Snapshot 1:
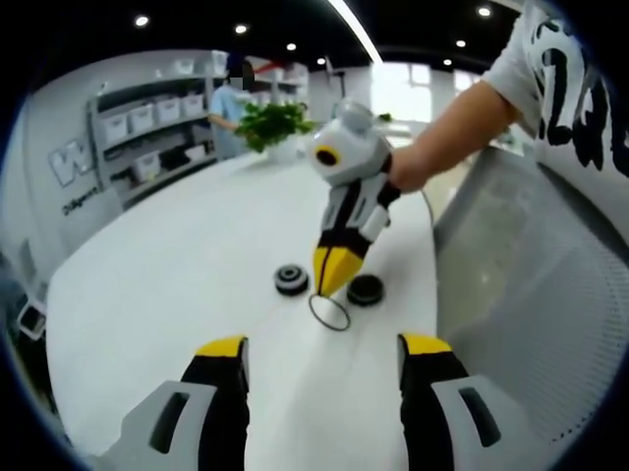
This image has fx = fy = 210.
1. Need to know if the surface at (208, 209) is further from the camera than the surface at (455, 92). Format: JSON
{"answer": false}
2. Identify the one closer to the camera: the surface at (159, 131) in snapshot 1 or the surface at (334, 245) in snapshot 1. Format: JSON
{"answer": "surface at (334, 245) in snapshot 1"}
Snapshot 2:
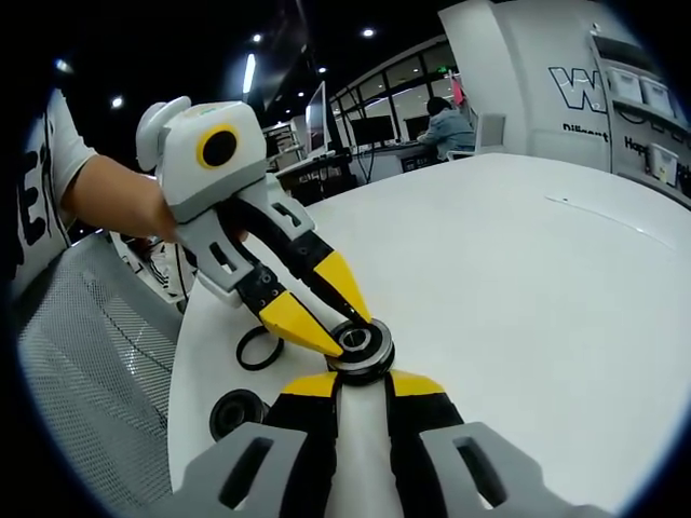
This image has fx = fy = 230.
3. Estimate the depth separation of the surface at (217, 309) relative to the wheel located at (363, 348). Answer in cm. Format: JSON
{"answer_cm": 11.3}
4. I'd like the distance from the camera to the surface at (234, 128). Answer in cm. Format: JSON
{"answer_cm": 10.3}
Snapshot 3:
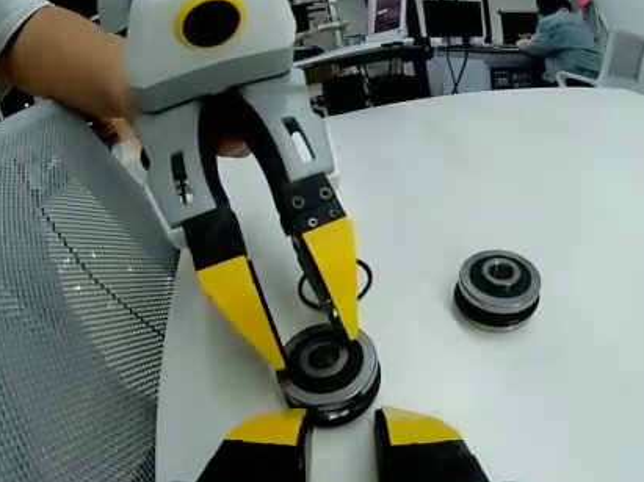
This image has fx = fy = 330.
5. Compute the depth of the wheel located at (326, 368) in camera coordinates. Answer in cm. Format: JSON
{"answer_cm": 12.1}
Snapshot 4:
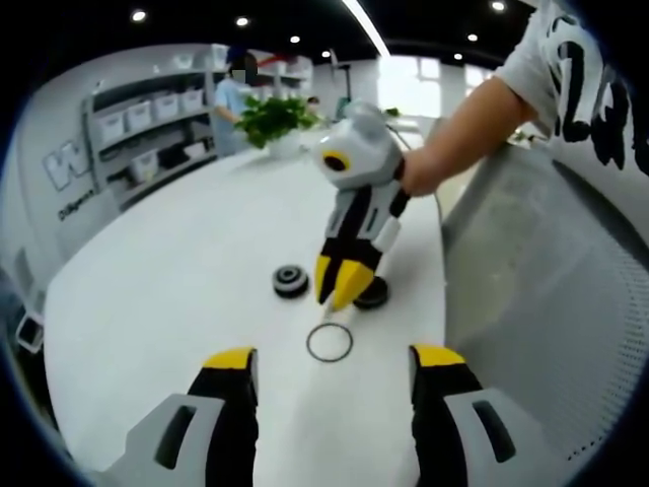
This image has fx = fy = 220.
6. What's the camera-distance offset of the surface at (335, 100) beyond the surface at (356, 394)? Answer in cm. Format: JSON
{"answer_cm": 393.1}
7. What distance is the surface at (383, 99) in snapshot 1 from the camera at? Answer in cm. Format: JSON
{"answer_cm": 389.7}
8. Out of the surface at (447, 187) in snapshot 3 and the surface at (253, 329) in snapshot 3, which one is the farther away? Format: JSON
{"answer": "surface at (447, 187) in snapshot 3"}
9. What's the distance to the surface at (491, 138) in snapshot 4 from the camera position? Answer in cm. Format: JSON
{"answer_cm": 18.9}
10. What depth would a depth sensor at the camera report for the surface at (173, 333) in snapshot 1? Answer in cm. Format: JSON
{"answer_cm": 19.6}
